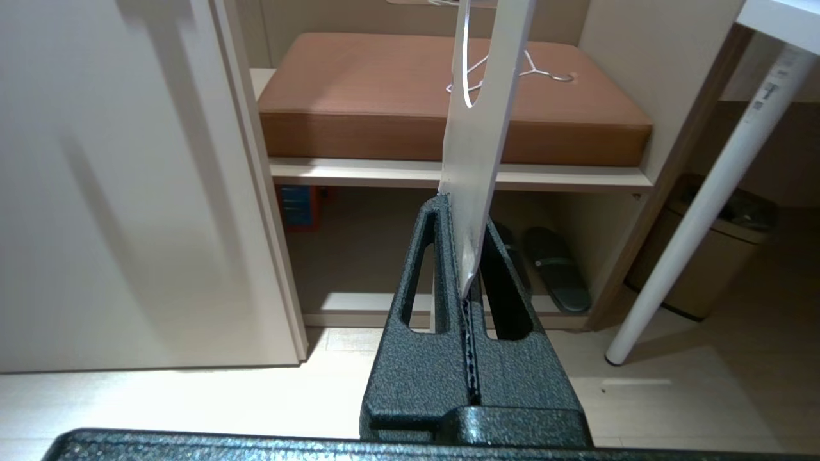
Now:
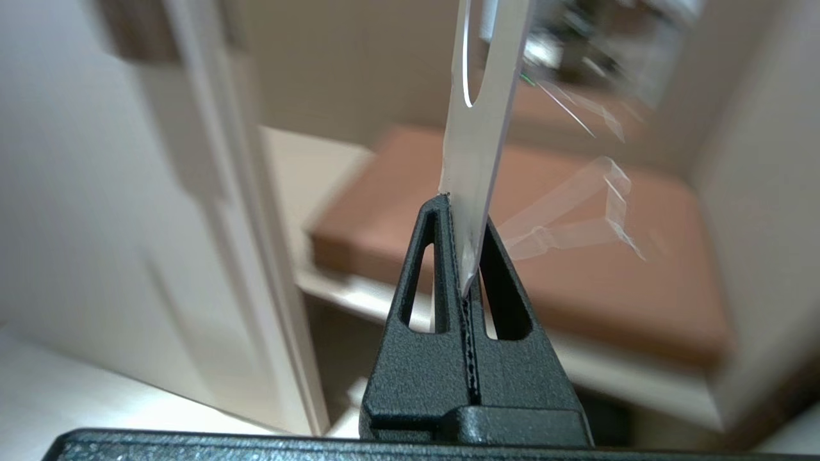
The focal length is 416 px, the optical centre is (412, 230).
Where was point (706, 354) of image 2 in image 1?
[637, 141]
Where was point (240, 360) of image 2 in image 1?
[207, 278]
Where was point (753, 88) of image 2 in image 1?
out of view
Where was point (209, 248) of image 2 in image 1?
[167, 111]
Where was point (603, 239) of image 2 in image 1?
[533, 81]
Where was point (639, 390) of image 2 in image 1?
[596, 185]
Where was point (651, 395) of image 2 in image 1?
[606, 185]
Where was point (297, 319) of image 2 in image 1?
[273, 199]
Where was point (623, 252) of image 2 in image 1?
[552, 86]
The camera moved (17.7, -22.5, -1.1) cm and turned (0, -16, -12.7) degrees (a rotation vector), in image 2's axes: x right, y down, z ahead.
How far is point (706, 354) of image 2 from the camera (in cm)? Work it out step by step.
Match in image 1: (637, 141)
Lens distortion: small
Corrected for the turn = (637, 141) rotated by (0, 16, 12.7) degrees = (838, 199)
Shift in y = 199 − 354 = -155 px
Pixels from centre = 199 − 230 = -31 px
Depth = (focal length × move down − pixels from centre × move ahead) ÷ shift = (416 × (-22.5) − (-31) × (-1.1)) ÷ (-155) = (-9360 − 34.1) ÷ (-155) = -9394.1 ÷ (-155) = 60.6 cm
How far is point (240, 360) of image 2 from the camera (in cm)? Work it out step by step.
Match in image 1: (207, 278)
Lens distortion: small
Corrected for the turn = (207, 278) rotated by (0, 16, 12.7) degrees = (331, 244)
Shift in y = 244 − 360 = -116 px
Pixels from centre = 244 − 230 = 14 px
Depth = (focal length × move down − pixels from centre × move ahead) ÷ shift = (416 × (-22.5) − 14 × (-1.1)) ÷ (-116) = (-9360 − (-15.4)) ÷ (-116) = -9344.6 ÷ (-116) = 80.6 cm
